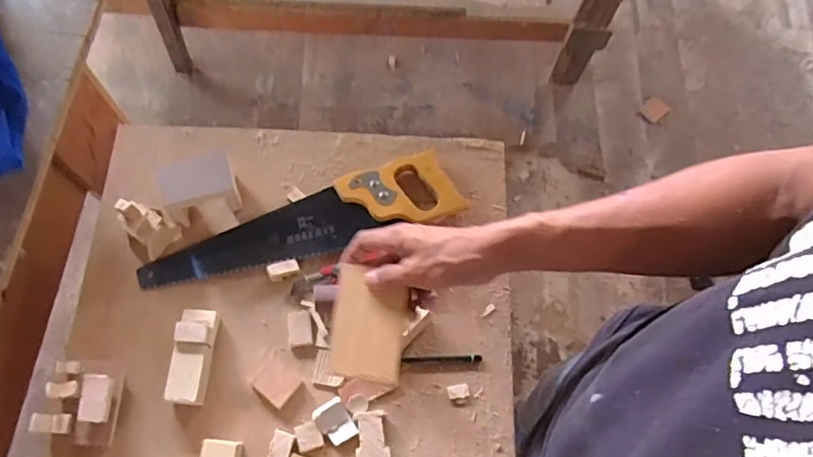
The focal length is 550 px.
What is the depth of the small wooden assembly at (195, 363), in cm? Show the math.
Opposite edges: (200, 309), (180, 407)
True size ≈ 11.6 cm
Size in pixels = sqrt((200 - 180)^2 + (407 - 309)^2) = 100 px
Depth = focal length * true size / size in pixels = 550 * 11.6 / 100 = 63.8 cm
